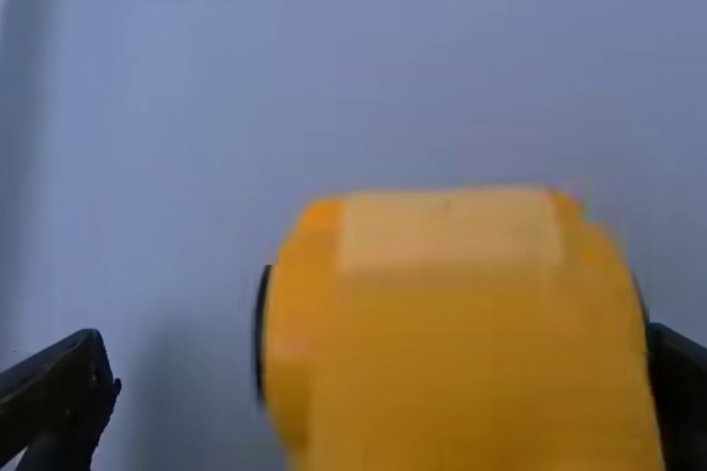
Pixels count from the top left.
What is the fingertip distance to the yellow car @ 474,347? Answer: About 3.2 centimetres from the yellow car @ 474,347.
